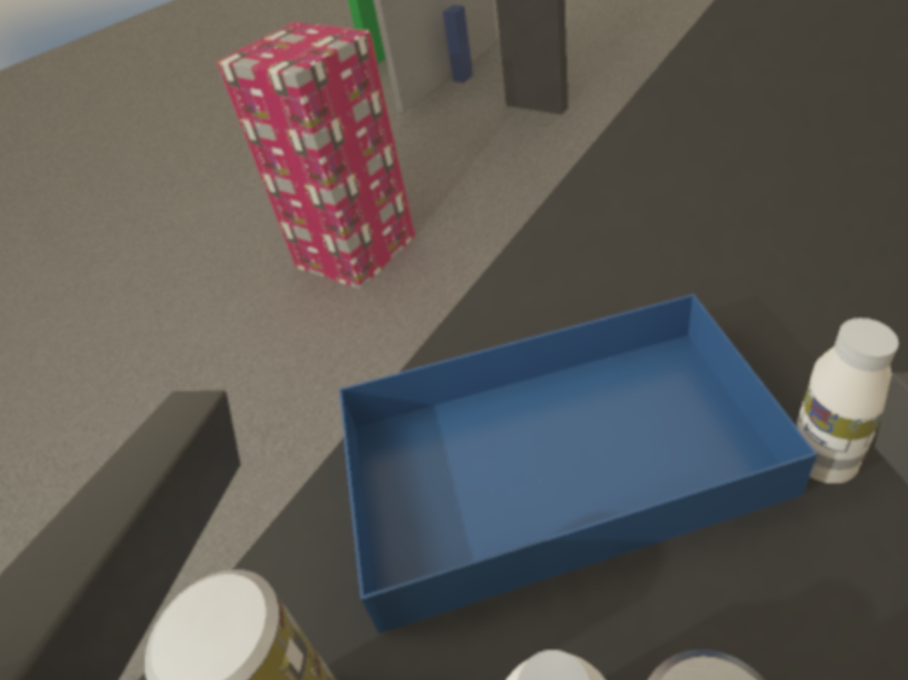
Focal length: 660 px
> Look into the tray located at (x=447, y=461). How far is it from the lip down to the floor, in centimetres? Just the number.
4.4
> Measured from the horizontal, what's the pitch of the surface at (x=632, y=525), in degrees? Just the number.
90
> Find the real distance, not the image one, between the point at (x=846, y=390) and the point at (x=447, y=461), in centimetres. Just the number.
26.7
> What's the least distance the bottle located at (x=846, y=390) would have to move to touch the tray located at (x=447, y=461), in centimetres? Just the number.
1.0
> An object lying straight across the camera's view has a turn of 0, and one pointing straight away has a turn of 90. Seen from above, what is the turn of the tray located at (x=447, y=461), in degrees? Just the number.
12
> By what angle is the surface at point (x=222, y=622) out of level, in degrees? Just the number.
0
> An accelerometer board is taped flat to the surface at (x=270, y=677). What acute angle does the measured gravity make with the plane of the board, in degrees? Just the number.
0
